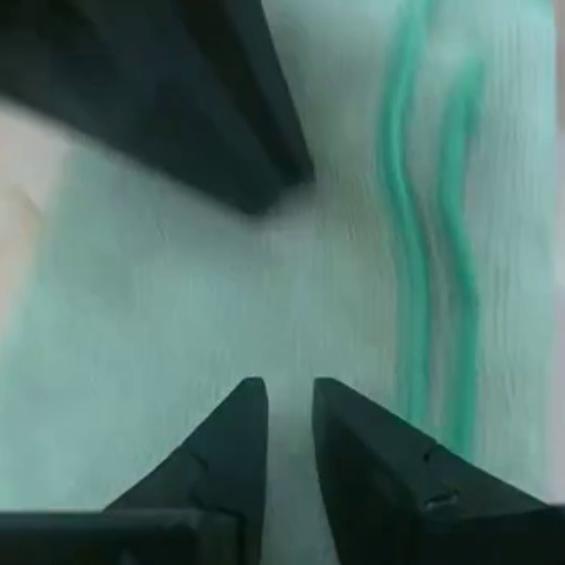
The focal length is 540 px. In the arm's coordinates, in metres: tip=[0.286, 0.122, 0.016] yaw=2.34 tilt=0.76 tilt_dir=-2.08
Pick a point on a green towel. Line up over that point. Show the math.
Green towel: pixel (185, 297)
Spot straight below the gripper: (311, 420)
Offset right in the image ≈ -0.036 m
Offset up in the image ≈ 0.038 m
Image right, in the arm's axes = (cos(yaw), sin(yaw)) = (cos(2.34), sin(2.34)) = (-0.696, 0.718)
Image up, in the arm's axes = (-sin(yaw), cos(yaw)) = (-0.718, -0.696)
Move = offset right · image right + offset up · image up = -0.036 · (-0.696, 0.718) + 0.038 · (-0.718, -0.696) = (-0.002, -0.052) m
New position = tip + move = (0.286, 0.122) + (-0.002, -0.052) = (0.284, 0.070) m
Distance to move = √((-0.002)² + (-0.052)²) = 0.052 m
Lined up to begin with (within 0.02 m)? 0.052 ≥ 0.02, so no
